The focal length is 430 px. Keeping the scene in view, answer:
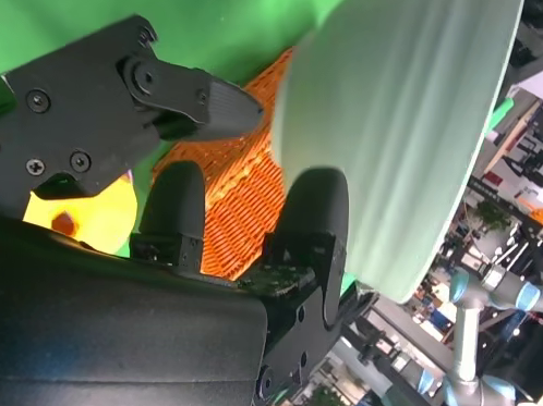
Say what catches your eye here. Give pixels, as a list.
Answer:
- bowl (406,114)

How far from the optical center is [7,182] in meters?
0.08

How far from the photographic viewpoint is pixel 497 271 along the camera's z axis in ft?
3.73

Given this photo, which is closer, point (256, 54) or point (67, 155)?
point (67, 155)

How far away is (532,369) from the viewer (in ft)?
17.14

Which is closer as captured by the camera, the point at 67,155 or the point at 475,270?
the point at 67,155

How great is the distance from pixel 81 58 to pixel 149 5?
0.813ft

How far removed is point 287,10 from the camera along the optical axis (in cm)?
43.0

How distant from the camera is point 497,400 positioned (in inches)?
60.38

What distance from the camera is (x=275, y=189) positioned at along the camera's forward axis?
1.772 feet

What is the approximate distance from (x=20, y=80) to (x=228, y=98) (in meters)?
0.06

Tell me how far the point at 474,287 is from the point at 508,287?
0.21 m

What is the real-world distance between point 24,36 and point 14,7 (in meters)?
0.02

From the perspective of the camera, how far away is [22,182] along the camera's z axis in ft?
0.27

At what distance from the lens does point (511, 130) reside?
3.33 meters

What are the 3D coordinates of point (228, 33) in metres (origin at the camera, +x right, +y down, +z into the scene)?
(-0.039, -0.156, 0.387)

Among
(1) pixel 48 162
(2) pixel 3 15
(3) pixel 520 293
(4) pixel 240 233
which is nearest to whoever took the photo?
(1) pixel 48 162

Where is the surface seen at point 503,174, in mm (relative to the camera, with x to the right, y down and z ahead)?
(2966, -363, 5314)
